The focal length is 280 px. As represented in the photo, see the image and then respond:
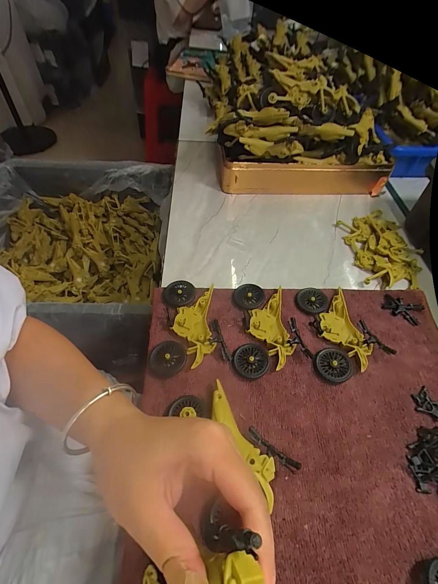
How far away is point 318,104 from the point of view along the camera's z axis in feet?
1.403

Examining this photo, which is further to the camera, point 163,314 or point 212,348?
point 163,314

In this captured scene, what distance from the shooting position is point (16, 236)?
0.676m

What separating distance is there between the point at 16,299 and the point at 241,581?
249 millimetres

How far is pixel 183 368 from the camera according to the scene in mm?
287

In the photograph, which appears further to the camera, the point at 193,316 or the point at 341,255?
the point at 341,255

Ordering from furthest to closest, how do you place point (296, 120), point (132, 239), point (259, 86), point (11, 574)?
1. point (132, 239)
2. point (259, 86)
3. point (296, 120)
4. point (11, 574)

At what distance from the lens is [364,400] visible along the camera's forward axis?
11.02 inches

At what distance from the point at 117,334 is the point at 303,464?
359 millimetres

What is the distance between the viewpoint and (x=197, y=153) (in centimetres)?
55.7

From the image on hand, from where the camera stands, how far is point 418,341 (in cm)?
32.2

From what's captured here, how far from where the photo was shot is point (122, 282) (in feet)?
2.059

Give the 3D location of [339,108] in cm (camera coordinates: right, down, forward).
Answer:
(19.1, -29.1, 44.4)

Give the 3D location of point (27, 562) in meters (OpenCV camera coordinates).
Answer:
(-0.154, 0.218, 0.227)

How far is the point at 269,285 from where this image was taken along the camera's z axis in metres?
0.365

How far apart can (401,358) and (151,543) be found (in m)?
0.297

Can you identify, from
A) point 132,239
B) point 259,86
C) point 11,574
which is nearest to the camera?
point 11,574

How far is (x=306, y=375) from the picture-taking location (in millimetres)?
293

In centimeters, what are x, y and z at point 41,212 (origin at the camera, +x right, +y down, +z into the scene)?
(-46.2, -20.6, 72.9)

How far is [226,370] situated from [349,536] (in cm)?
16.1

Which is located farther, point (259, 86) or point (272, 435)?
point (259, 86)

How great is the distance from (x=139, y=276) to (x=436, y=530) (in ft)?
1.880

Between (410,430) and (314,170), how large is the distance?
0.377m
